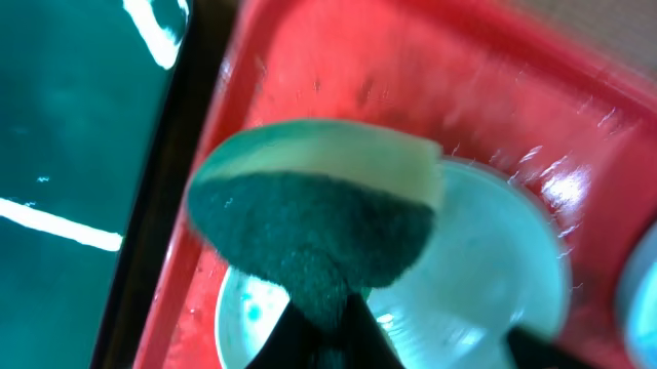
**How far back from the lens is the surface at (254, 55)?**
about 142 millimeters

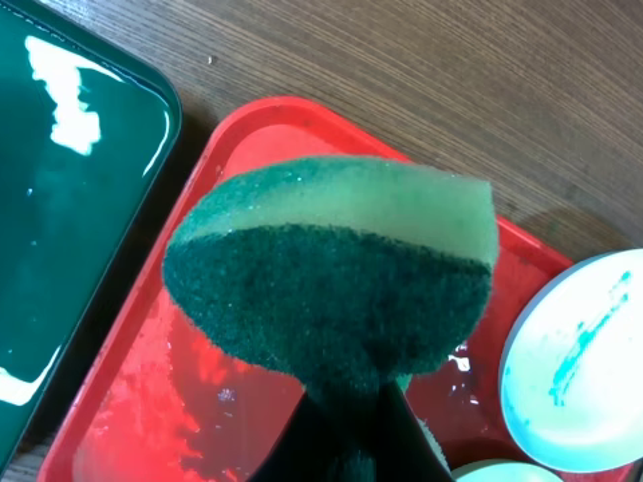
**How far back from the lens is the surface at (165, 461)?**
about 284 millimeters

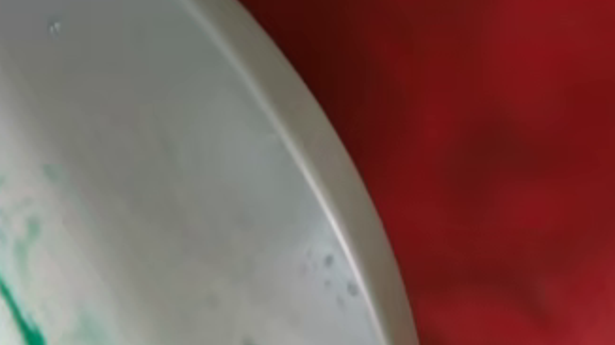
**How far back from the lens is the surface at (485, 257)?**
about 161 millimeters

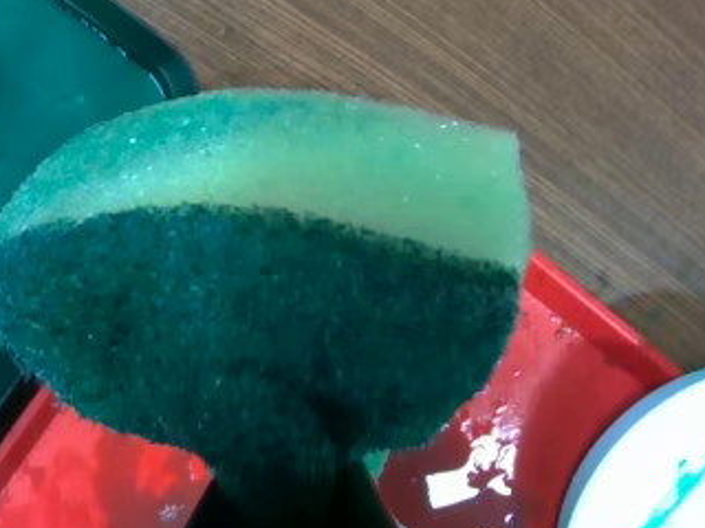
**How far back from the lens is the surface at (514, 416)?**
about 357 millimeters

